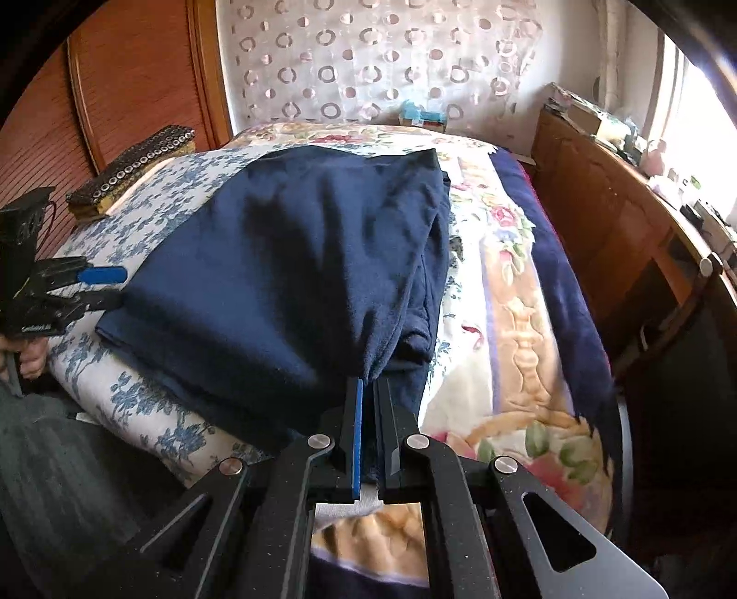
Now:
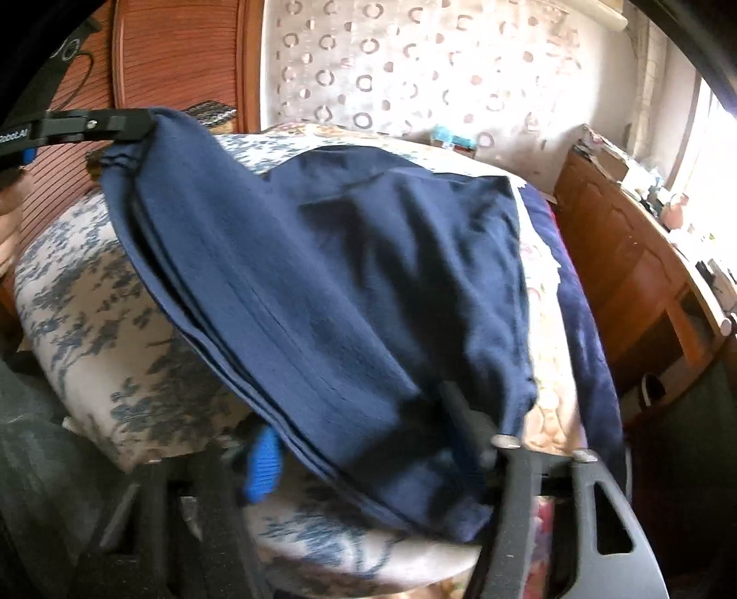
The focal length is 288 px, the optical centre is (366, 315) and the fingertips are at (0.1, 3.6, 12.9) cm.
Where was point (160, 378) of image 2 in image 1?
[143, 369]
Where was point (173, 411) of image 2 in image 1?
[154, 389]
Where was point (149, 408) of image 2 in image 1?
[137, 390]
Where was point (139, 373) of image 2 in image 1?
[129, 367]
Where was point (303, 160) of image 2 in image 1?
[249, 170]
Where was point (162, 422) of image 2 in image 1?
[146, 399]
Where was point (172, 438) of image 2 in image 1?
[152, 409]
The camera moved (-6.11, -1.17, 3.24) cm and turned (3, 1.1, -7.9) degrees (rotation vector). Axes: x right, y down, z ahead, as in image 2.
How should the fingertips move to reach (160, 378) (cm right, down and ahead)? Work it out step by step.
Match in image 1: (143, 369)
Lens distortion: too large to triangulate
Estimated depth ≈ 13.8 cm
Right of the camera ≈ -12.5 cm
Down from the camera ≈ 3.8 cm
From the fingertips = (right, down, depth) - fingertips = (-12.5, 3.8, 13.8) - (0.1, 3.6, 12.9) = (-12.6, 0.2, 0.9) cm
Would closing now pinch that exact spot? no
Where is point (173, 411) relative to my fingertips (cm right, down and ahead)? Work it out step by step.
Match in image 1: (154, 389)
Lens distortion: too large to triangulate
Estimated depth ≈ 12.7 cm
Right of the camera ≈ -10.7 cm
Down from the camera ≈ 5.3 cm
From the fingertips = (right, down, depth) - fingertips = (-10.7, 5.3, 12.7) - (0.1, 3.6, 12.9) = (-10.8, 1.7, -0.2) cm
Would closing now pinch that exact spot? no
